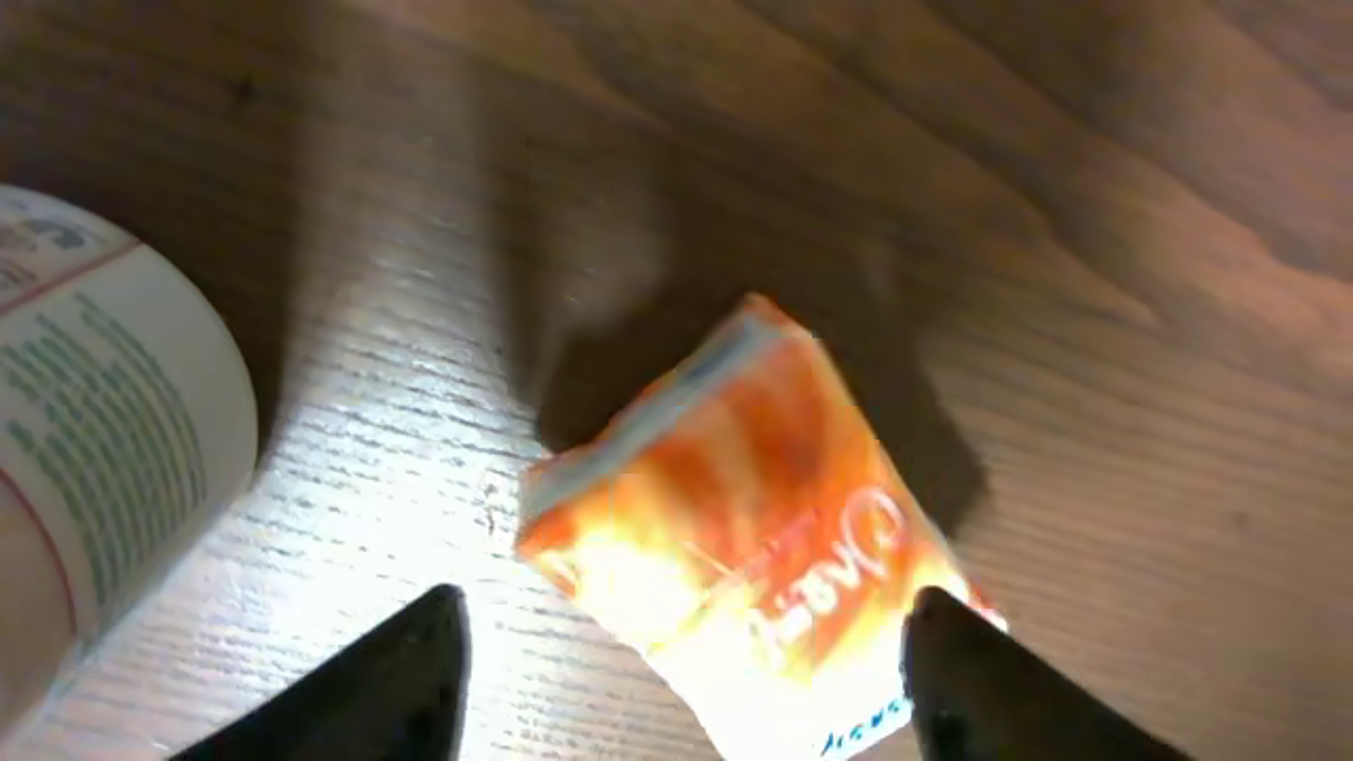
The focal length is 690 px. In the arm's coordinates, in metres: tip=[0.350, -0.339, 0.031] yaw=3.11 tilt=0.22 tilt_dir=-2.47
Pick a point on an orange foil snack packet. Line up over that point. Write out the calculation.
Orange foil snack packet: pixel (734, 535)
Spot straight below the gripper: (671, 615)
Gap right in the picture: about 0.009 m
Gap up in the picture: about 0.012 m
Picture right, in the arm's axes = (cos(yaw), sin(yaw)) = (cos(3.11), sin(3.11)) = (-1.000, 0.032)
Picture up, in the arm's axes = (-sin(yaw), cos(yaw)) = (-0.032, -1.000)
Move = gap right * picture right + gap up * picture up = 0.009 * (-1.000, 0.032) + 0.012 * (-0.032, -1.000) = (-0.009, -0.012) m
Target = tip + move = (0.350, -0.339) + (-0.009, -0.012) = (0.341, -0.351) m
Distance to move = sqrt((-0.009)^2 + (-0.012)^2) = 0.015 m
Lined up to begin with (within 0.02 m)? 0.015 < 0.02, so yes
